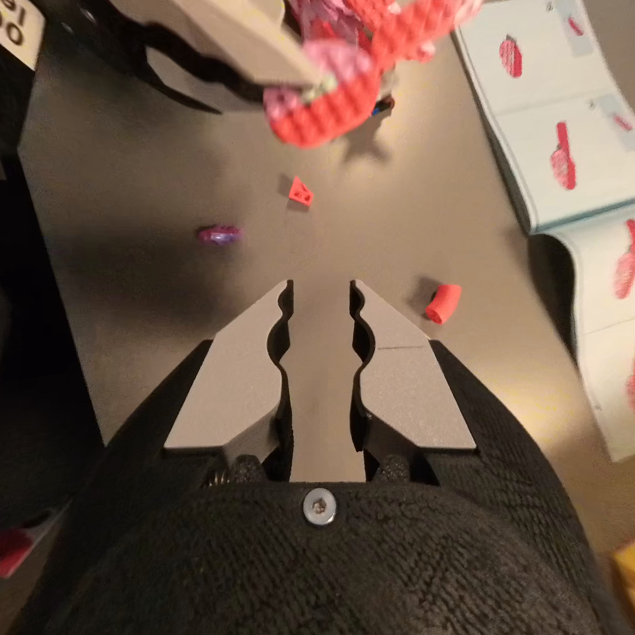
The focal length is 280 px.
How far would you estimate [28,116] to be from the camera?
0.641ft

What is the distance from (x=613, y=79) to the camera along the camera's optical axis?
0.765 feet

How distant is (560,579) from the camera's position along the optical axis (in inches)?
1.78

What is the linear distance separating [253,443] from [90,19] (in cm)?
20.0

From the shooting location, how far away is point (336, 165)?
21.0 cm

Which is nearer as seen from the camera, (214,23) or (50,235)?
(214,23)

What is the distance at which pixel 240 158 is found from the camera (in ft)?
0.67

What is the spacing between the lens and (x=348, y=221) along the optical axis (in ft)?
0.68

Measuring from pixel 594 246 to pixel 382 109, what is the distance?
18.0cm

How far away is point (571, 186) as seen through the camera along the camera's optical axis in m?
0.21

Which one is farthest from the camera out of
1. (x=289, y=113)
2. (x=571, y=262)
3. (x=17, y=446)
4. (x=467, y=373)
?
(x=17, y=446)

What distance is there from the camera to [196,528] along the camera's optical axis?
0.161 feet

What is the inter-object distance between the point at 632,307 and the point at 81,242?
39.4cm

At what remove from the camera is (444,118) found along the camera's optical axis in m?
0.22

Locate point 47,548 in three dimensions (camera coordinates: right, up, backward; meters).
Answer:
(-0.691, -0.592, -0.767)

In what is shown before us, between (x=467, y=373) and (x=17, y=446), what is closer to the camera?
(x=467, y=373)

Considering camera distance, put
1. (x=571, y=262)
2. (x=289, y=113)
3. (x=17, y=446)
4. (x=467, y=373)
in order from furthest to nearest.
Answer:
(x=17, y=446) > (x=571, y=262) > (x=289, y=113) > (x=467, y=373)

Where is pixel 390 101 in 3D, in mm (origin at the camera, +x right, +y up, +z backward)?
(55, 161, -206)

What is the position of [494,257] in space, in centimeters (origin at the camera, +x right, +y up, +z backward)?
(13.6, 4.6, -21.4)

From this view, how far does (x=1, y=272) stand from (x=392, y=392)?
384mm

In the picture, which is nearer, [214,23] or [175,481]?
[175,481]

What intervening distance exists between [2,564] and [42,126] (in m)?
0.44

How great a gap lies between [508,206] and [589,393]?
15.3cm
